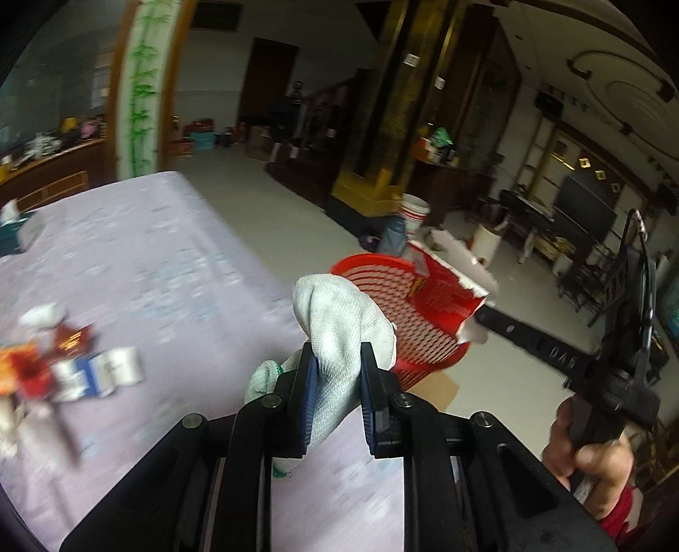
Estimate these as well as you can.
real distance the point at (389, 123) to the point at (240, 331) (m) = 1.88
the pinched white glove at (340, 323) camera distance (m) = 0.12
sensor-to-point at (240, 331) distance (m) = 0.26
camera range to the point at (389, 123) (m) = 1.62
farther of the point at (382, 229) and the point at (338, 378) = point at (382, 229)
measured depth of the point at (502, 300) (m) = 2.06
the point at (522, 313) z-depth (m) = 2.00
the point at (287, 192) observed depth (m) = 2.58
